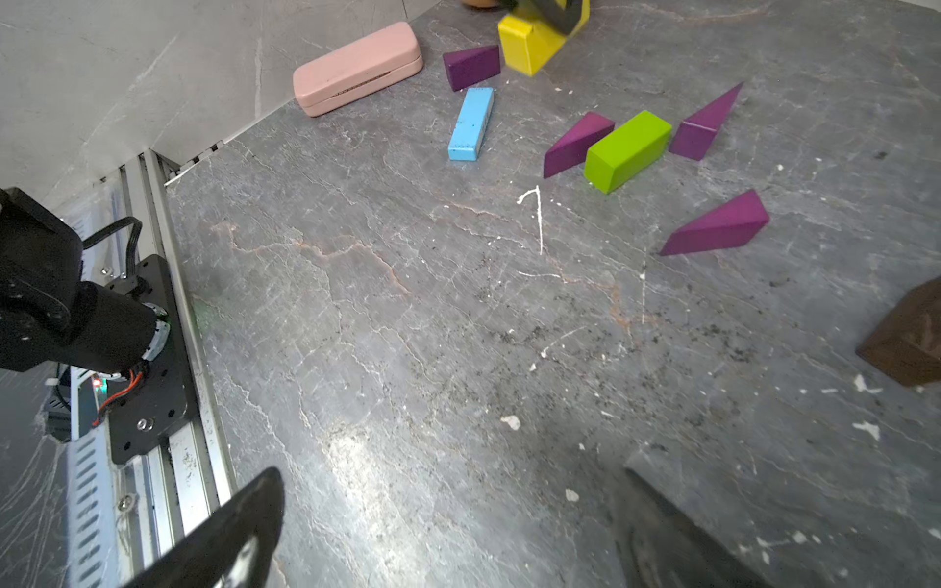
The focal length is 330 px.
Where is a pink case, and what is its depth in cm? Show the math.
Position in the image: (377, 60)
Endpoints: (295, 96), (418, 43)
Span in the image = sqrt((418 - 295)**2 + (96 - 43)**2) = 134 px
True span ~ 16.0 cm
Depth = focal length * true span / span in the image = 330 * 16.0 / 134 = 39.4 cm
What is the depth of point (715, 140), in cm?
28.6
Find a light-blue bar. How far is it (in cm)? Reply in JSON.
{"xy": [478, 101], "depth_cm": 34.8}
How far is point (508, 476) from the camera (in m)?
0.21
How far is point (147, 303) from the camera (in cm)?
32.9
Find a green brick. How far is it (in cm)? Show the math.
Position in the image: (632, 148)
Endpoints: (613, 131), (641, 169)
Span in the image = sqrt((641 - 613)**2 + (169 - 131)**2) = 47 px
True span ~ 3.8 cm
Depth = focal length * true span / span in the image = 330 * 3.8 / 47 = 26.7 cm
